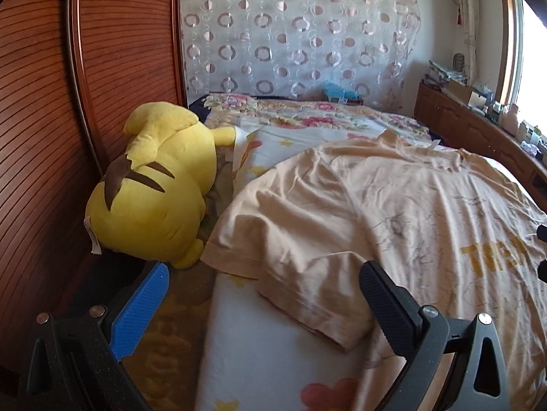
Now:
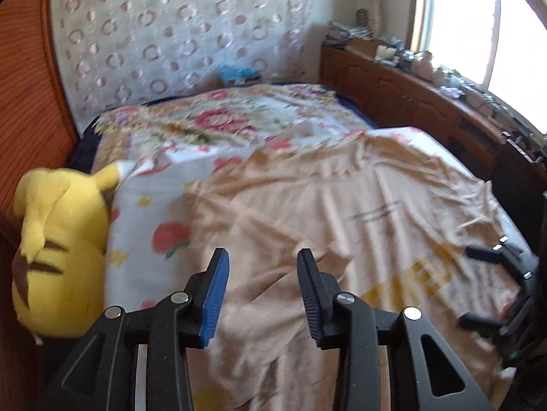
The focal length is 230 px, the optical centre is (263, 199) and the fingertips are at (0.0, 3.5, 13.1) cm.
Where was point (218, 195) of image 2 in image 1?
[354, 154]
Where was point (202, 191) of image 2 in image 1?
[340, 148]
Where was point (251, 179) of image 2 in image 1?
[383, 149]
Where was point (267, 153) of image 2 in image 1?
[395, 135]
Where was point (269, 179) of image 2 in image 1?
[394, 155]
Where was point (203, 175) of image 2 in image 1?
[339, 140]
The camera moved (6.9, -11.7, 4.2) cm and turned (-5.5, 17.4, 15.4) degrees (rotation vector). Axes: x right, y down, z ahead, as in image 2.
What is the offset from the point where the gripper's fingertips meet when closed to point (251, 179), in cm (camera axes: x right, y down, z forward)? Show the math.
Same point in image 1: (383, 149)
Lens distortion: too large to triangulate
Depth by eye ≈ 30.1 cm
Right of the camera = (x - centre x) × depth / focal length = (251 - 263) × 30.1 / 230 = -1.6 cm
Down from the camera = (y - centre y) × depth / focal length = (179 - 199) × 30.1 / 230 = -2.6 cm
Offset = (right, down, depth) - fingertips = (-1.6, -2.6, 30.1) - (0.0, 3.5, 13.1) = (-1.6, -6.1, 17.0) cm
Between the fingers? no
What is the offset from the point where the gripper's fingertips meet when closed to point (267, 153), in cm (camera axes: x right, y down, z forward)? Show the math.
Same point in image 1: (395, 135)
Lens distortion: too large to triangulate
Depth by eye ≈ 31.6 cm
Right of the camera = (x - centre x) × depth / focal length = (267 - 263) × 31.6 / 230 = 0.5 cm
Down from the camera = (y - centre y) × depth / focal length = (153 - 199) × 31.6 / 230 = -6.3 cm
Offset = (right, down, depth) - fingertips = (0.5, -6.3, 31.6) - (0.0, 3.5, 13.1) = (0.5, -9.8, 18.5) cm
Between the fingers? no
